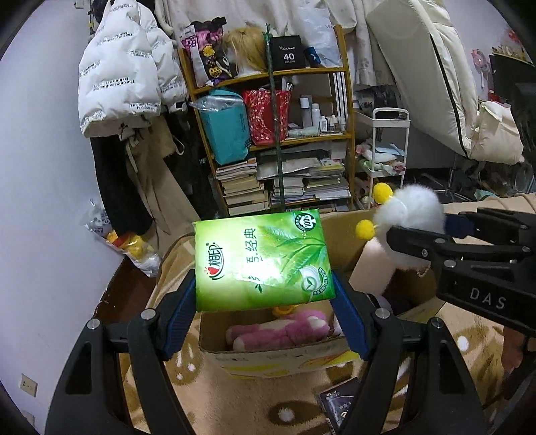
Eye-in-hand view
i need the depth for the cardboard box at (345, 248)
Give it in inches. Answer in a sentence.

From the lens, the cardboard box at (345, 248) is about 10.3 in away.

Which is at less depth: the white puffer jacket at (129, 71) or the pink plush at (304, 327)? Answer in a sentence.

In the depth comparison of the white puffer jacket at (129, 71) and the pink plush at (304, 327), the closer one is the pink plush.

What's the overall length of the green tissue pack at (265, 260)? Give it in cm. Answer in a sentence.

Measured end to end, the green tissue pack at (265, 260) is approximately 6.8 cm.

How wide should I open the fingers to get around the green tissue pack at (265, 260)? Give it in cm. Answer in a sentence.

Side to side, the width of the green tissue pack at (265, 260) is about 4.8 cm.

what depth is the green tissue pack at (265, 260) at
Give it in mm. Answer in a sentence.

The distance from the camera to the green tissue pack at (265, 260) is 101 mm.

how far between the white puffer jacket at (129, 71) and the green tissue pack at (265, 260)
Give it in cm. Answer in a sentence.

The 3D distance between the white puffer jacket at (129, 71) and the green tissue pack at (265, 260) comes to 67.6 cm.

